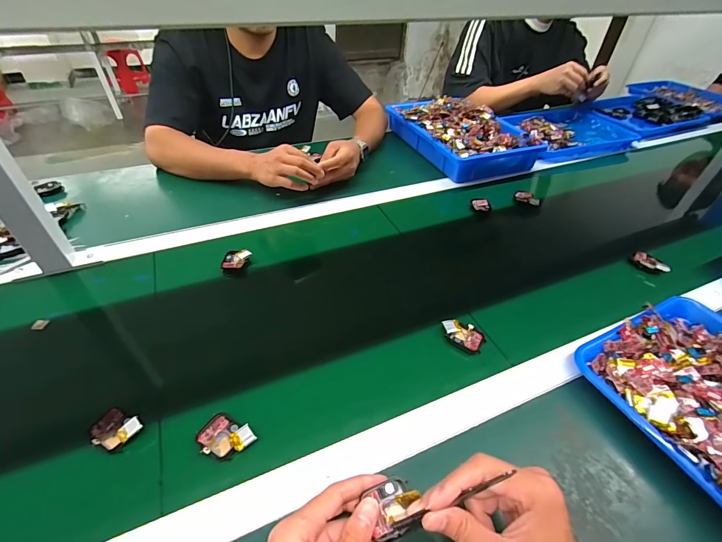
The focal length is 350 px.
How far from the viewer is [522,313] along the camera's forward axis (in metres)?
0.685

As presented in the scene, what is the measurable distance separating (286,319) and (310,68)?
0.658 meters

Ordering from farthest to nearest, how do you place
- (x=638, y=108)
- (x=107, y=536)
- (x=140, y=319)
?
(x=638, y=108) → (x=140, y=319) → (x=107, y=536)

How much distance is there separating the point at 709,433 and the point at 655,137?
1021 millimetres

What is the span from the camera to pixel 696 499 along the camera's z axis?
1.081 ft

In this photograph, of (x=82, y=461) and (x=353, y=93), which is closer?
(x=82, y=461)

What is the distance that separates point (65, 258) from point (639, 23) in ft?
8.518

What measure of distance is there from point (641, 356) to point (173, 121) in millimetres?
945

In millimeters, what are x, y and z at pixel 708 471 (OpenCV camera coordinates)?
(327, 188, 330)

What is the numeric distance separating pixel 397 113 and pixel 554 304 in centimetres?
59.8

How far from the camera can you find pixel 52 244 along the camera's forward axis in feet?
1.666

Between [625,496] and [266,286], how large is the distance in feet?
2.690

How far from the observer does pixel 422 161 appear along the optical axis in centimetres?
85.5

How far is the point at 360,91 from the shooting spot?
0.957 meters

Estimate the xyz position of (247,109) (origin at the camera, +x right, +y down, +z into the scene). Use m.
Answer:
(-0.284, -0.402, 0.877)

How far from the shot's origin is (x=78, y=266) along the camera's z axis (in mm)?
547

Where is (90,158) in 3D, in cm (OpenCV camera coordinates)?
(-170.6, -71.0, 221.7)

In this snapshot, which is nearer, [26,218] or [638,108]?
[26,218]

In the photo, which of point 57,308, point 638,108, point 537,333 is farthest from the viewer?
point 638,108

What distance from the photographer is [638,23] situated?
1811mm

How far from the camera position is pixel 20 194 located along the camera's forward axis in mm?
459

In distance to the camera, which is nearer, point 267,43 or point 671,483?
point 671,483

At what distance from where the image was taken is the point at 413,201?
808 millimetres
